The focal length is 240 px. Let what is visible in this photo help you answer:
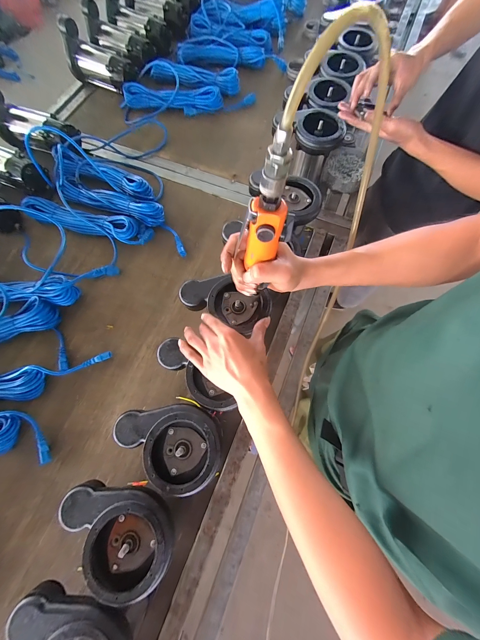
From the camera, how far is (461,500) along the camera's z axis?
18.4 centimetres

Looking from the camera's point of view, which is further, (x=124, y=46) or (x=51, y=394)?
(x=124, y=46)

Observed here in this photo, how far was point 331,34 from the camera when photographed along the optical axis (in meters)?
0.146

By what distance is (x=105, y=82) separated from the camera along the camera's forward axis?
94.8 centimetres

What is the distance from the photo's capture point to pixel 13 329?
586 millimetres

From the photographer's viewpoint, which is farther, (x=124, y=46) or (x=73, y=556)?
(x=124, y=46)

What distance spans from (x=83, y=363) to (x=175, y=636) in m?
0.553

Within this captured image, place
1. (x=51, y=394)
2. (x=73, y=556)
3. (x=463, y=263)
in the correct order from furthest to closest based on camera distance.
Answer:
(x=51, y=394) → (x=73, y=556) → (x=463, y=263)

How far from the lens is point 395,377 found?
0.922ft

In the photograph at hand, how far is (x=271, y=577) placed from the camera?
4.099 ft

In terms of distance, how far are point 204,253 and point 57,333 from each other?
439 millimetres

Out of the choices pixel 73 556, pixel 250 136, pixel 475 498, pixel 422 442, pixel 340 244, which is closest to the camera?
pixel 475 498

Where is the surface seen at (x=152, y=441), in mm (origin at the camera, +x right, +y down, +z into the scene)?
(-130, 182, 357)

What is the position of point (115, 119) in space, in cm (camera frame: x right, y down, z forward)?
(-47.8, -77.3, 91.8)

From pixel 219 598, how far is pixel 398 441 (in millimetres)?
489

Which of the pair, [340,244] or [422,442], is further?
[340,244]

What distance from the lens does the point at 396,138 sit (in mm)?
492

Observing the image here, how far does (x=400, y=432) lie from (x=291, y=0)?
172.2cm

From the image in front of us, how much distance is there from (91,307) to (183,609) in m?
0.660

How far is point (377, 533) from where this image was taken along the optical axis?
0.301 metres

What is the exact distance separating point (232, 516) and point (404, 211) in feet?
4.585

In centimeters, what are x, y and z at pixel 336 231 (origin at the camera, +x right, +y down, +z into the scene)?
(27.9, -25.6, 69.0)

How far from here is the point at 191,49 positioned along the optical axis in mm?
964
